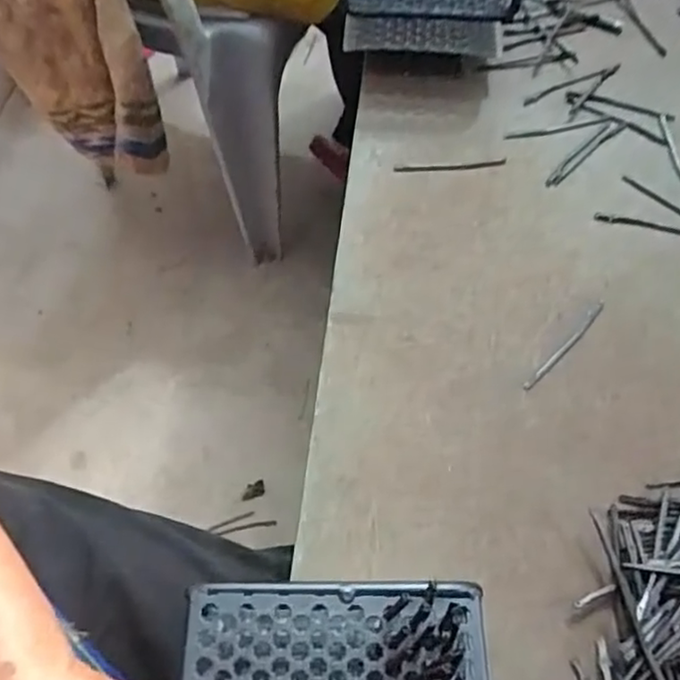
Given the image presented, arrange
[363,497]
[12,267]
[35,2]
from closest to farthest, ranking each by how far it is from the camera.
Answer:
[363,497]
[35,2]
[12,267]

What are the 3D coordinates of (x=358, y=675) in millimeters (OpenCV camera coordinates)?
(9, 157, 311)

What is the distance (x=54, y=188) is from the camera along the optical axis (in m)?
1.362

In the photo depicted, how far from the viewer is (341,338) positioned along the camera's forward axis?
1.619 feet

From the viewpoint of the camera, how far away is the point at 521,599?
0.405 meters

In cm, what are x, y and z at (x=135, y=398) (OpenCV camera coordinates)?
(-34.7, 10.0, 113.1)

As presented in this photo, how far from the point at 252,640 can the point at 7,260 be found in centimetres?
116.6

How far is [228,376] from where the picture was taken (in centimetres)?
113.2

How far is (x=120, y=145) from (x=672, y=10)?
2.271 ft

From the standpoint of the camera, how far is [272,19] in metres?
0.843

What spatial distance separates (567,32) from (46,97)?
0.663m

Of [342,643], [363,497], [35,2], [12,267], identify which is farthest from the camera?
[12,267]

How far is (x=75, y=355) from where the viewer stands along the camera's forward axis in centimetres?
118.0

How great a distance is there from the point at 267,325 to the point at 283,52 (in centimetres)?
44.3

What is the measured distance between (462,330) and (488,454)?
0.097 metres

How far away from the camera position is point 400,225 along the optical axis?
54.0 centimetres

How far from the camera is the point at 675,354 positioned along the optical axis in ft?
1.613

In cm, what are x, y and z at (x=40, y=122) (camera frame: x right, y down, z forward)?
(-58.7, -42.7, 130.7)

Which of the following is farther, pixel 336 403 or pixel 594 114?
pixel 594 114

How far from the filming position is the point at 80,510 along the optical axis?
1.420ft

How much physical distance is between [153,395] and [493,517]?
0.818 meters

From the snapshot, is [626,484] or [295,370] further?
[295,370]

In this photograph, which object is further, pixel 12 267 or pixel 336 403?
pixel 12 267
